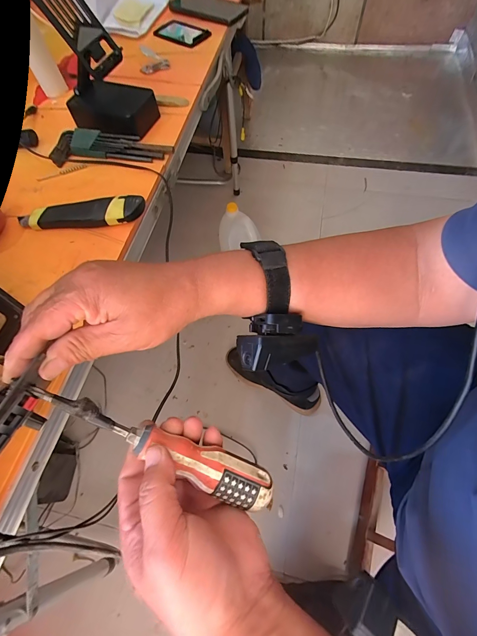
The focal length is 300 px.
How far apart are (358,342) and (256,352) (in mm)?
162

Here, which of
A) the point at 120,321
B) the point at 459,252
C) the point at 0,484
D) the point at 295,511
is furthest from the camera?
the point at 295,511

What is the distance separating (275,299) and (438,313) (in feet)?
0.490

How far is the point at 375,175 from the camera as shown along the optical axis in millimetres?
1152

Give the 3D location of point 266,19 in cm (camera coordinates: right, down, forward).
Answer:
(16.2, -170.3, 170.0)

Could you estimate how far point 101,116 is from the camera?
44.9 centimetres

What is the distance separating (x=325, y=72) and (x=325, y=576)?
2.055 metres

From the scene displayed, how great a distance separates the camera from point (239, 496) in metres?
0.225

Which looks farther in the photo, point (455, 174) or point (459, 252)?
point (455, 174)

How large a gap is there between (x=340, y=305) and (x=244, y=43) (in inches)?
50.59

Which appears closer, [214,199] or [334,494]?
[334,494]

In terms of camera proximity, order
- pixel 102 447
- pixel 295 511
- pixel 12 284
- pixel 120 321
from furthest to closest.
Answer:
pixel 102 447, pixel 295 511, pixel 12 284, pixel 120 321

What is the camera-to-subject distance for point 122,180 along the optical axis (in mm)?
425

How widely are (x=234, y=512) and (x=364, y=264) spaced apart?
0.220 metres

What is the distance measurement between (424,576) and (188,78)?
795 mm

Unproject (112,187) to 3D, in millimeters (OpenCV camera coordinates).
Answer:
(-180, -185, 425)

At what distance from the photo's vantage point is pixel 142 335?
0.212 meters

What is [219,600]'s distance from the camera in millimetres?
167

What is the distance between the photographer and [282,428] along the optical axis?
755mm

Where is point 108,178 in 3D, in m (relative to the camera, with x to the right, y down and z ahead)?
(-0.186, -0.200, 0.427)

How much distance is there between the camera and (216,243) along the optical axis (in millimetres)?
1151

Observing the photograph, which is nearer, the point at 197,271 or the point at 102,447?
the point at 197,271

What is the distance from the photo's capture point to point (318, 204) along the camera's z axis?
1112 millimetres
